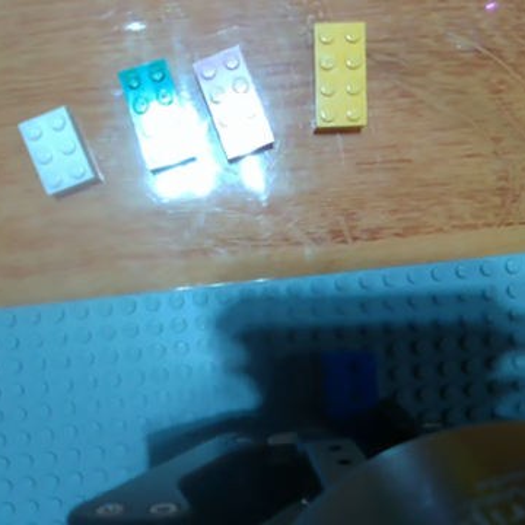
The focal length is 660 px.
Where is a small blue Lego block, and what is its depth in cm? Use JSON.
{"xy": [349, 366], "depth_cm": 21.3}
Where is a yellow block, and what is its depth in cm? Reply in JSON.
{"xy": [339, 37], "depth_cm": 21.0}
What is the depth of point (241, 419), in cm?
22.1
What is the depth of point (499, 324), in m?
0.221
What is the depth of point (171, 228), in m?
0.222
